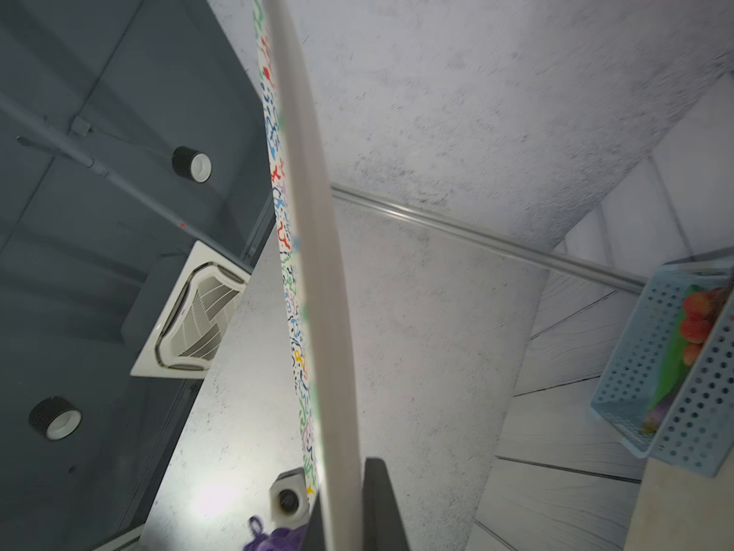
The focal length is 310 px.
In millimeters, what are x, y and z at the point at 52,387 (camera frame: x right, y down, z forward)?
(-1772, 586, 1557)

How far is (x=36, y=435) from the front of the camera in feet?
5.01

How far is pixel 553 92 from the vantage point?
1.366 feet

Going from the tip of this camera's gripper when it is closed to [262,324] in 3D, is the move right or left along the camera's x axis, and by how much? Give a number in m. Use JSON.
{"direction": "left", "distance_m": 0.254}

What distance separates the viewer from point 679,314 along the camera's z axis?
57.8cm

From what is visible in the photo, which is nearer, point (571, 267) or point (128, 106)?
point (571, 267)

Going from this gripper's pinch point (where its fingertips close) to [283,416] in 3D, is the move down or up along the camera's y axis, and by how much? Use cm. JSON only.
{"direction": "down", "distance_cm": 24.7}

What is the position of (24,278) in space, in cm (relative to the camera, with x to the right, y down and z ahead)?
(-167.2, 1.0, 136.3)

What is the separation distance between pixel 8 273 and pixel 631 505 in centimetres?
231.7

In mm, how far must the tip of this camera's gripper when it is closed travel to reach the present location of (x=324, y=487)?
30

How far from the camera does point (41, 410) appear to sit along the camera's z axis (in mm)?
1118

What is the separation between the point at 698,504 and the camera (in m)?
0.45

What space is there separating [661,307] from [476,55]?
1.714ft

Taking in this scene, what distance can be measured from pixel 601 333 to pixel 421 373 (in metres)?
0.37

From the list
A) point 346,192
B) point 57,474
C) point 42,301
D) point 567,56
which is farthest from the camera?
point 57,474

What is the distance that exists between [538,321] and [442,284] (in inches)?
8.13

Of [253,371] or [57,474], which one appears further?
[57,474]

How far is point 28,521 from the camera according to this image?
5.149 ft

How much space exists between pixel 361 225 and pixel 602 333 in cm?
55.6

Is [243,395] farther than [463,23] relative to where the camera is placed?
Yes

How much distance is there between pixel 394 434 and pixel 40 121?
5.014ft

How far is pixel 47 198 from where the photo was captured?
4.506ft

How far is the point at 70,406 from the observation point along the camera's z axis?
116.7 centimetres

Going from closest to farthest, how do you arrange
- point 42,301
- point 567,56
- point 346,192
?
point 567,56 → point 346,192 → point 42,301

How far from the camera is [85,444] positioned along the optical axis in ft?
5.78

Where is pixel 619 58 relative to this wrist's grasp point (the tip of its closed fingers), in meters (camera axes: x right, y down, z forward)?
(0.272, -0.269, 0.270)

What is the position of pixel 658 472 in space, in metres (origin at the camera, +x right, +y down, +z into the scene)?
(0.468, 0.298, 0.525)
